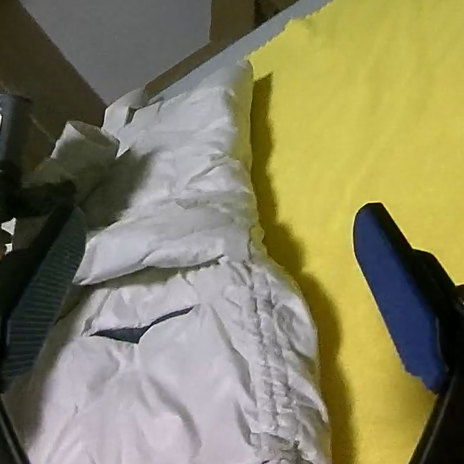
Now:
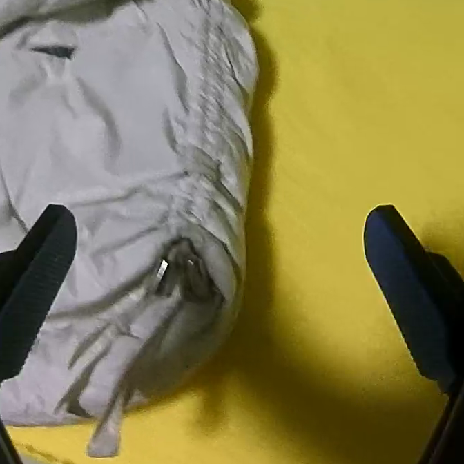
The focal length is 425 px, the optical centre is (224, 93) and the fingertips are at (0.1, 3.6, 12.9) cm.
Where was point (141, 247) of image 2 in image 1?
out of view
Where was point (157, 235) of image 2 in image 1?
out of view
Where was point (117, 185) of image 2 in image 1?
out of view
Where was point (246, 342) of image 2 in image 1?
out of view
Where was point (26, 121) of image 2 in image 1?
[107, 412]
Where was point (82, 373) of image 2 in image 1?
out of view
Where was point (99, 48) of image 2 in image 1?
[160, 337]
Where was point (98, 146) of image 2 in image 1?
[179, 443]
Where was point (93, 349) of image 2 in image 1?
out of view
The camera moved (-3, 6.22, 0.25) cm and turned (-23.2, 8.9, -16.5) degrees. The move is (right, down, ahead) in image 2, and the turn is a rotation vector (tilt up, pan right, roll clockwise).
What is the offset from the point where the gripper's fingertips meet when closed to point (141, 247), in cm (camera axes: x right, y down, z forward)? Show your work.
Match in image 1: out of view, so can't triangulate
Depth by eye: about 17.0 cm
Right of the camera: about -3.5 cm
Down from the camera: about 6.5 cm
From the fingertips = (right, down, depth) - fingertips = (-3.5, 6.5, 17.0) - (0.1, 3.6, 12.9) = (-3.6, 2.9, 4.1) cm
If I closed now, would that point be between the fingertips? no
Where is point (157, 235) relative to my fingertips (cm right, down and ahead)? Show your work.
Match in image 1: out of view, so can't triangulate
Depth by eye: about 17.4 cm
Right of the camera: about -2.9 cm
Down from the camera: about 6.1 cm
From the fingertips = (right, down, depth) - fingertips = (-2.9, 6.1, 17.4) - (0.1, 3.6, 12.9) = (-3.0, 2.5, 4.5) cm
If I closed now, would that point be between the fingertips? no
